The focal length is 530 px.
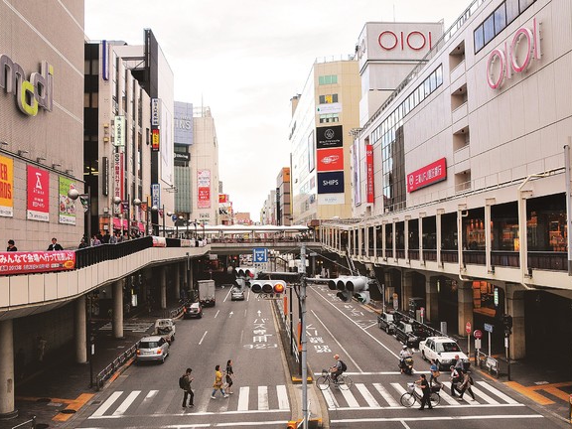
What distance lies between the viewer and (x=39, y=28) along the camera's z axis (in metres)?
34.7

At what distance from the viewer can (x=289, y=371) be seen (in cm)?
3082

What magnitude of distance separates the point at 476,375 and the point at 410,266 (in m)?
16.6

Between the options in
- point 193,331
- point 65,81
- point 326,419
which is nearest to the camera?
point 326,419

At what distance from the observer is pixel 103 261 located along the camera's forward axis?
3004 centimetres

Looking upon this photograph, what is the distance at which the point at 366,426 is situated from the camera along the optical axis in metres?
21.7

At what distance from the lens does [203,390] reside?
27585 millimetres

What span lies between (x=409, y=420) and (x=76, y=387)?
56.8 feet

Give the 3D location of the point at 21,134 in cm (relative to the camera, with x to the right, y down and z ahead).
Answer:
(-1622, -490, 3204)

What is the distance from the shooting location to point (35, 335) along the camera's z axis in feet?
112

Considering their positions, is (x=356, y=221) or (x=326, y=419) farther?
(x=356, y=221)

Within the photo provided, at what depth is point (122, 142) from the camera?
6418cm

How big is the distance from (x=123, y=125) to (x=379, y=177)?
3575cm

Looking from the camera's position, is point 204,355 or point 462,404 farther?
point 204,355

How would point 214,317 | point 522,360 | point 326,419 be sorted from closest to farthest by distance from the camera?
point 326,419 < point 522,360 < point 214,317

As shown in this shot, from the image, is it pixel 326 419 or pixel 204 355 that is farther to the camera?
pixel 204 355

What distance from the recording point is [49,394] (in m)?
26.7

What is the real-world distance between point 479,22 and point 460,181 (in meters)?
13.2

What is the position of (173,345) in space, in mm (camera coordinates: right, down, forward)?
(-8695, 10072, 40481)

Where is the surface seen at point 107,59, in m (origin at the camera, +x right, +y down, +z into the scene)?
(-21.46, -18.71, 63.10)

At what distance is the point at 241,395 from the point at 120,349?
49.8ft

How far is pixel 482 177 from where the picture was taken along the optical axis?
4096 centimetres

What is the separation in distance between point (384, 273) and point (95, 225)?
34.7 metres
